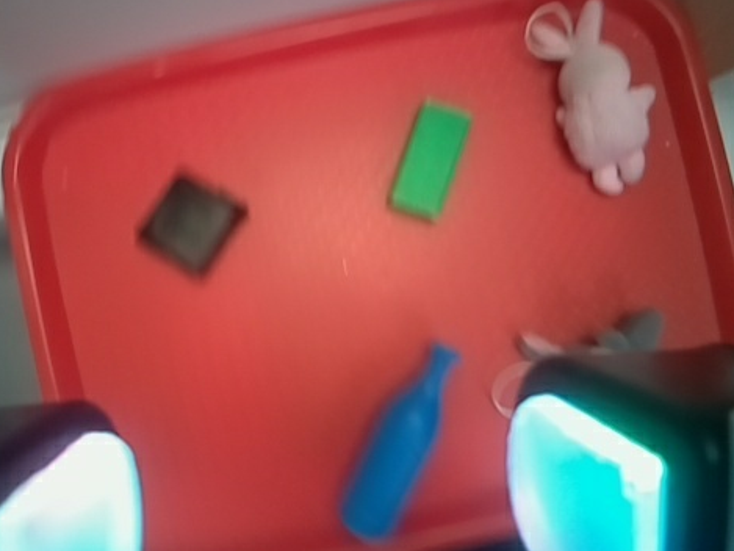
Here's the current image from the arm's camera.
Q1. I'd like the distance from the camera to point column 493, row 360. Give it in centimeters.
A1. That's 29.5cm.

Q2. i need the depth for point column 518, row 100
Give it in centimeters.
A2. Close to 29.3cm.

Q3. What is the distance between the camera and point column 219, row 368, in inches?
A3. It's roughly 11.2in from the lens.

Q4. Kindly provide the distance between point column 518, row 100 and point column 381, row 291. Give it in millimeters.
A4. Just about 134mm.

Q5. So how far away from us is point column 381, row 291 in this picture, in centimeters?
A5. Close to 28.9cm.

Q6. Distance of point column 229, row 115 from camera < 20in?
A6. Yes.

